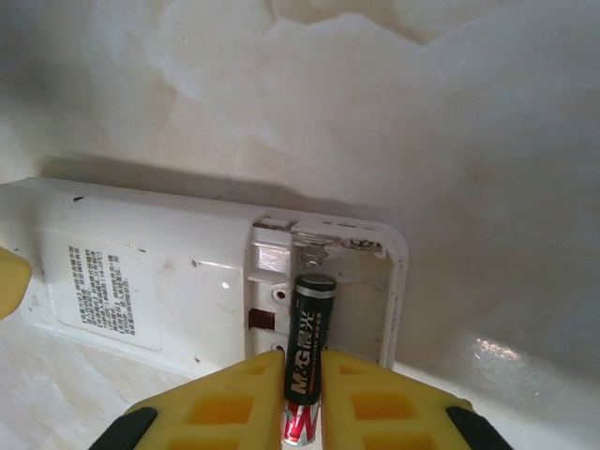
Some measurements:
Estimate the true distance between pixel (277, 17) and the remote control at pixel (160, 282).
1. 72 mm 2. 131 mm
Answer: 1
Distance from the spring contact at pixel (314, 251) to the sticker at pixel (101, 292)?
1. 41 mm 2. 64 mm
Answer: 2
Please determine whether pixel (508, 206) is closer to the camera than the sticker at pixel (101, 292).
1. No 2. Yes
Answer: 2
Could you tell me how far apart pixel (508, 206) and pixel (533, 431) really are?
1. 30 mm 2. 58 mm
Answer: 2
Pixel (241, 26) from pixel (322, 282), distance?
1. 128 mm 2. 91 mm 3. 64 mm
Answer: 3
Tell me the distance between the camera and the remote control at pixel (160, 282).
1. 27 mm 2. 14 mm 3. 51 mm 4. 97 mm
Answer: 4
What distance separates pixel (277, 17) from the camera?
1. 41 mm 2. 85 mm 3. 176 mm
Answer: 2
